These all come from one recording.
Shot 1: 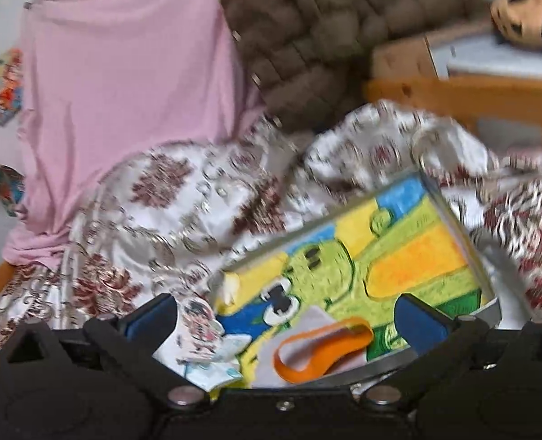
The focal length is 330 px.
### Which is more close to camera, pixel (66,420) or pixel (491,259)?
Pixel (66,420)

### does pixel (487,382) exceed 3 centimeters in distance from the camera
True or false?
True

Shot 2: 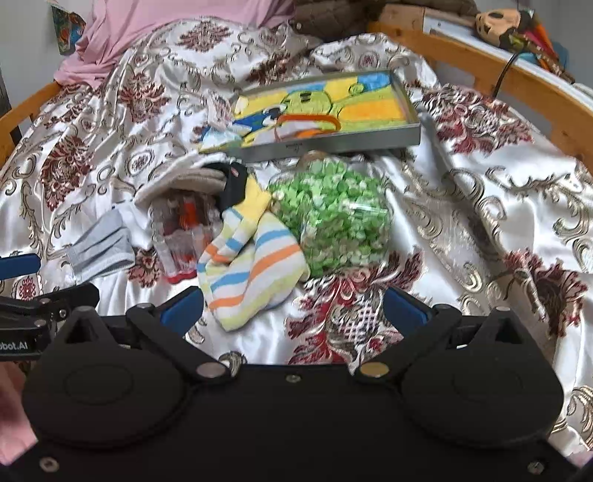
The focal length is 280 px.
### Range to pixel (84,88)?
Roughly 66.7 centimeters

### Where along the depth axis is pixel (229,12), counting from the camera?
Roughly 85.6 centimeters

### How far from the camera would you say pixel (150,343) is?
Roughly 6.6 centimeters

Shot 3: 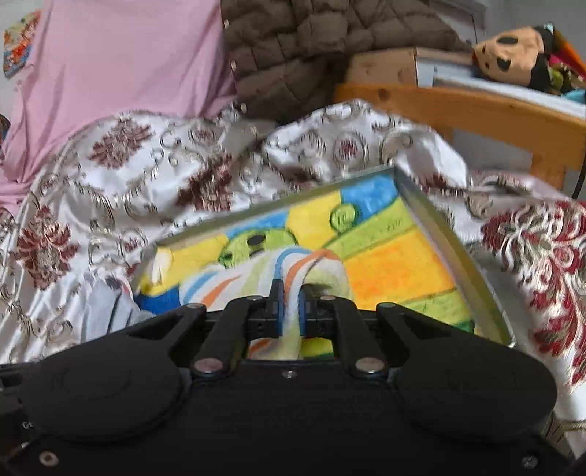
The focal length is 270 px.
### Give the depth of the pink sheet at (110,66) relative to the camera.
Roughly 63.4 centimeters

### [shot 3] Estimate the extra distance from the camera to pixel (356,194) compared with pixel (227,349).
Roughly 24.7 centimeters

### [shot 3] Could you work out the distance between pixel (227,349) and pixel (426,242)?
Roughly 21.6 centimeters

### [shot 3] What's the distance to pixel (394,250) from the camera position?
Roughly 24.1 centimeters

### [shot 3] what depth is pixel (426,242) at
Roughly 23.0 centimeters

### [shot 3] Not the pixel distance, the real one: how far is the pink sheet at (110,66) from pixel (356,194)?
Roughly 94.1 centimeters

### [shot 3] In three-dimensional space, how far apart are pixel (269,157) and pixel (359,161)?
Roughly 22.1 centimeters

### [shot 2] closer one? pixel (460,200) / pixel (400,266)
Pixel (400,266)

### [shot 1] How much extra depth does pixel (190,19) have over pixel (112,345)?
Roughly 93.5 centimeters

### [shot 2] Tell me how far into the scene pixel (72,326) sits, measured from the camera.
Roughly 6.5 centimeters

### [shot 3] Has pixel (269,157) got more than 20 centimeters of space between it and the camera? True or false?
True

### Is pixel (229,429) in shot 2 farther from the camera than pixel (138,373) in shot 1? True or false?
False

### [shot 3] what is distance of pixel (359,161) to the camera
Roughly 37.3 centimeters

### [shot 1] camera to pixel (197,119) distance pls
Roughly 106.7 centimeters

